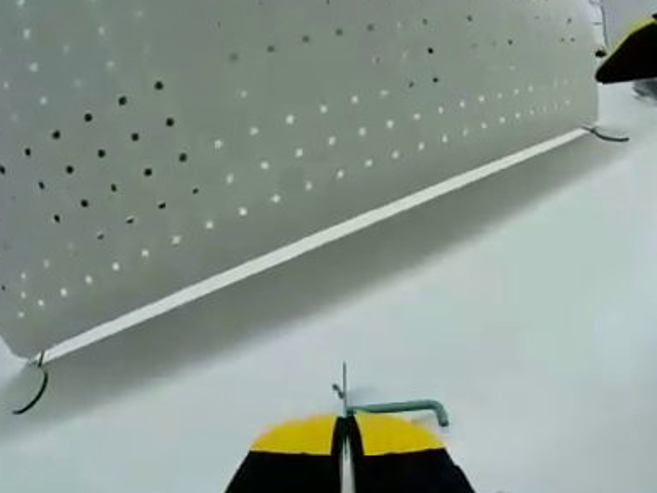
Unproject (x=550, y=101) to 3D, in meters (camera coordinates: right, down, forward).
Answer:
(0.248, -0.163, 0.326)

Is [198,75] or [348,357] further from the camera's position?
[198,75]

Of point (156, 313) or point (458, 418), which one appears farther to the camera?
point (156, 313)

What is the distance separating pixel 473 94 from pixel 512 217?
11.9 centimetres

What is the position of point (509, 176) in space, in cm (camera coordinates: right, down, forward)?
(17.3, -6.7, 31.1)

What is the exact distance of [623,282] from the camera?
16.1cm

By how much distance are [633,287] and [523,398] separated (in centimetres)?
10.7

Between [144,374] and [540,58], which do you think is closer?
[144,374]

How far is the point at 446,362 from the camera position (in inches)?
6.29

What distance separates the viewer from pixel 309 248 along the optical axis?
0.924ft

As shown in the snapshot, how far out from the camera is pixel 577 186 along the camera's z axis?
266 mm

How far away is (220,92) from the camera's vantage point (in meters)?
0.21

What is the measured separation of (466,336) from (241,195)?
172mm

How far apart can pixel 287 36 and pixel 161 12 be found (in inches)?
3.42

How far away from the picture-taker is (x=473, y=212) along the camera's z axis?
27.2cm

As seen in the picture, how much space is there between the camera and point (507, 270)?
0.20 metres

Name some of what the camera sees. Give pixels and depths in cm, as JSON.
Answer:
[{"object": "table", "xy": [603, 340], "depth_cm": 13.7}, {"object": "pegboard", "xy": [244, 50], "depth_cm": 20.5}, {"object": "hook", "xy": [400, 406], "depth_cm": 14.4}]

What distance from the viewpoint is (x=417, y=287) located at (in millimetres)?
213
